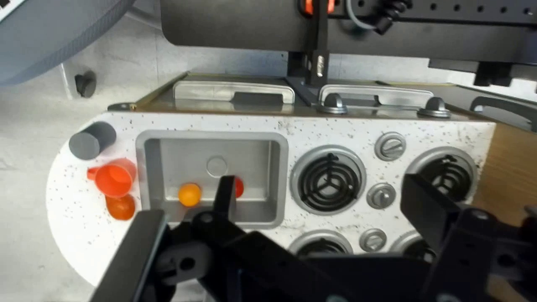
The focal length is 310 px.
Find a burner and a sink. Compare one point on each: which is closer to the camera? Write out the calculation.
Burner: at (329, 184), depth ≈ 53.2 cm
Sink: at (188, 156), depth ≈ 59.6 cm
Depths: 53.2 < 59.6
Closer: burner
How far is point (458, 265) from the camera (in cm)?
8.2
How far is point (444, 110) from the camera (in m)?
0.53
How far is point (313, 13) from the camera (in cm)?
29.9
